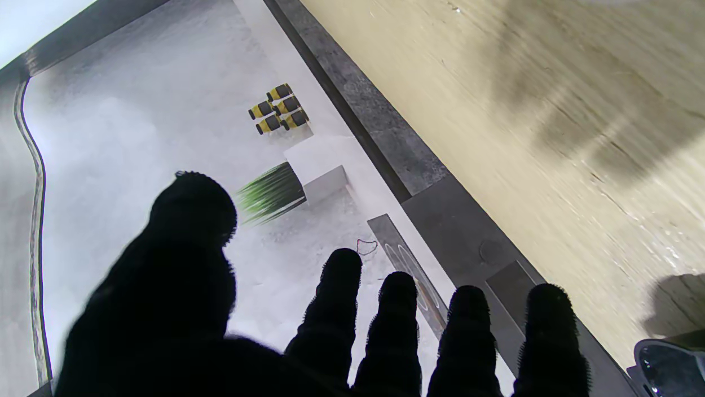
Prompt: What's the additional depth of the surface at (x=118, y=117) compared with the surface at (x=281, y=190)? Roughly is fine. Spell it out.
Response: Eighteen centimetres.

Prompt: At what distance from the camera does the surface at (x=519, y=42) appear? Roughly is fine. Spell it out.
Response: Fourteen centimetres.

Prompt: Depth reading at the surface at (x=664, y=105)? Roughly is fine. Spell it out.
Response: Ten centimetres.

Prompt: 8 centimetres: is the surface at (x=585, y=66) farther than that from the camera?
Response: Yep.

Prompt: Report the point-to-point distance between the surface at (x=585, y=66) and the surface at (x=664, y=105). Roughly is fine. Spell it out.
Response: Three centimetres.

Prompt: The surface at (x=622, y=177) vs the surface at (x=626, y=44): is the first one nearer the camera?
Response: Nope.

